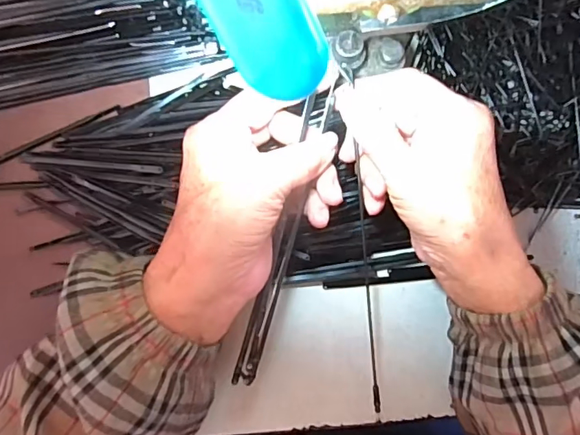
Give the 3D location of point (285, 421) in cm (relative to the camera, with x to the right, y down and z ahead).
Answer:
(-0.3, 13.1, 30.9)

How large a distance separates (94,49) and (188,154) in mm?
138

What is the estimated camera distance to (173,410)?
233 mm

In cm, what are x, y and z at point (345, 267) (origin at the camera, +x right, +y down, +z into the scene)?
(3.7, 3.3, 32.3)

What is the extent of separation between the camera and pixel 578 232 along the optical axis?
0.34 metres

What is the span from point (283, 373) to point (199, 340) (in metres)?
0.09

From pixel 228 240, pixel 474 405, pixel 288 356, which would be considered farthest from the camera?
pixel 288 356

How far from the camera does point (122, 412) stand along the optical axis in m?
0.22

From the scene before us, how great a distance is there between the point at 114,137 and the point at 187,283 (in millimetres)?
149

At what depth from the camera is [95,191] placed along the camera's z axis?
0.32m

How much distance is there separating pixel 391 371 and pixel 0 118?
317 millimetres

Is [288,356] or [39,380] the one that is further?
[288,356]

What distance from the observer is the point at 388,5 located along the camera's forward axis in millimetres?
193

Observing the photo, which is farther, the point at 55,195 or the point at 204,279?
the point at 55,195

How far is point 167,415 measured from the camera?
232mm

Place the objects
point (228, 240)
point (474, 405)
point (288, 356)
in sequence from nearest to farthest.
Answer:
point (228, 240), point (474, 405), point (288, 356)

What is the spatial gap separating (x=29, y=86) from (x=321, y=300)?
0.25 meters

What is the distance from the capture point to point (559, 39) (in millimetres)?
329

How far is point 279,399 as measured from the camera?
312 mm

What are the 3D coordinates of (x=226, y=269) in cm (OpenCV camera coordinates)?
(-3.0, 2.5, 23.0)

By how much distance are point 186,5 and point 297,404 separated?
274mm

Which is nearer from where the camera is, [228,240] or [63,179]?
[228,240]

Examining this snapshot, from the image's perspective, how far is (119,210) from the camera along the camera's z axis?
312mm
